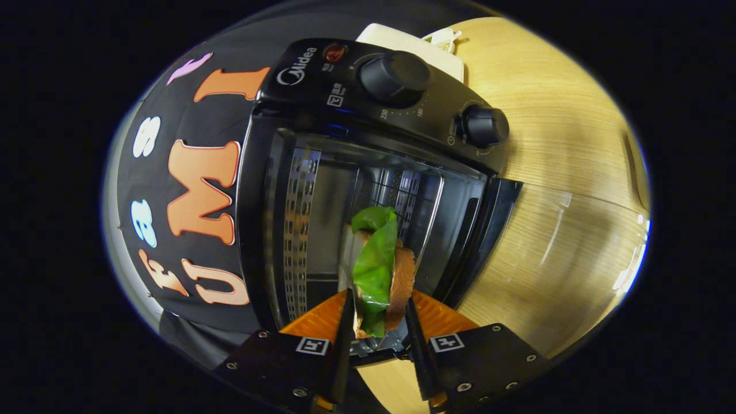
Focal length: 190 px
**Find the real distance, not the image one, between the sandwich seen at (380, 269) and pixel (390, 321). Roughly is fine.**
47 millimetres

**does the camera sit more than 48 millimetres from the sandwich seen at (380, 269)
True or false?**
true

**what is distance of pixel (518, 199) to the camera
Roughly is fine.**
131 millimetres

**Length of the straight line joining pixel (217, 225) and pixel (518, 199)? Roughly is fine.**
717 millimetres

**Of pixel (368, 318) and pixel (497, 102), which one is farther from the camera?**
pixel (497, 102)

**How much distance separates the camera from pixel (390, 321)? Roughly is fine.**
109 millimetres

